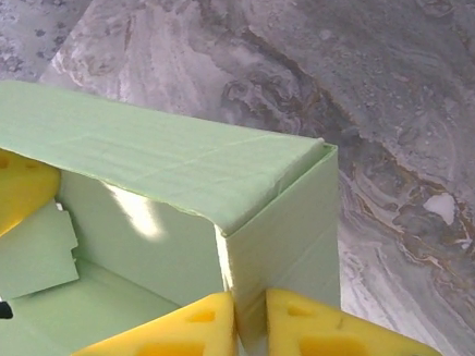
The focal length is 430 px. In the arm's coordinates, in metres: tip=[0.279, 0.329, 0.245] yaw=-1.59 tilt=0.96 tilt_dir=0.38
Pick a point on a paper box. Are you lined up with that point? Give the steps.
Paper box: at (230, 222)
Going straight down, the gripper lands at: (252, 312)
Gap right in the image: about 0.007 m (measured parallel to the ground, though from here the point appears left of the landing spot)
Gap up in the image: about 0.015 m
Image right, in the arm's axes = (cos(yaw), sin(yaw)) = (cos(-1.59), sin(-1.59)) = (-0.019, -1.000)
Image up, in the arm's axes = (-sin(yaw), cos(yaw)) = (1.000, -0.019)
Move = gap right * image right + gap up * image up = 0.007 * (-0.019, -1.000) + 0.015 * (1.000, -0.019) = (0.015, -0.007) m
Goal = tip + move = (0.279, 0.329) + (0.015, -0.007) = (0.294, 0.322) m
Length of the move = sqrt(0.015^2 + (-0.007)^2) = 0.017 m
Lined up (within 0.02 m)? 0.017 < 0.02, so yes
